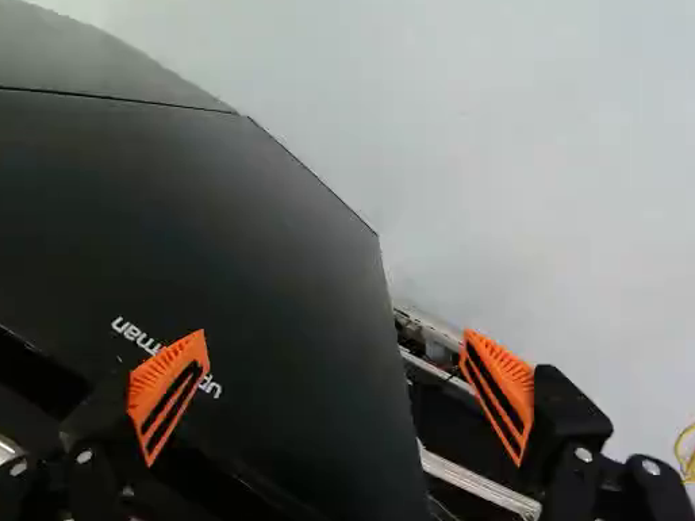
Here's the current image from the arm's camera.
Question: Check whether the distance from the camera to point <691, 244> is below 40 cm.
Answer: no

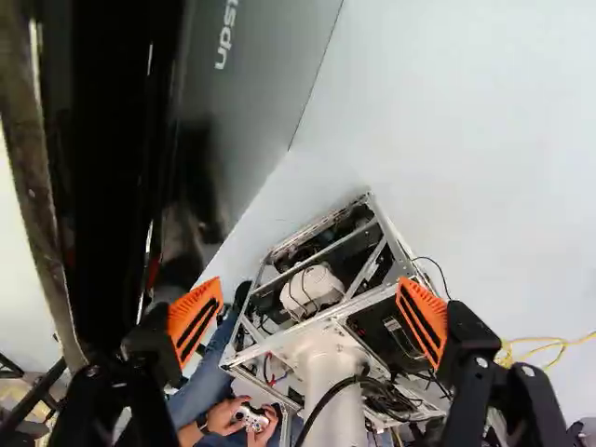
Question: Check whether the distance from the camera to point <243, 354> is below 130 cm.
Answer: yes

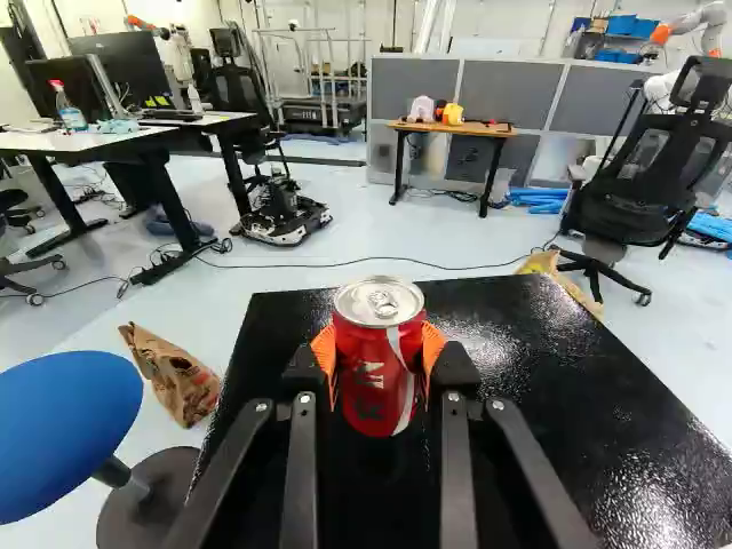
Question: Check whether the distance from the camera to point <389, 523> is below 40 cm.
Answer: yes

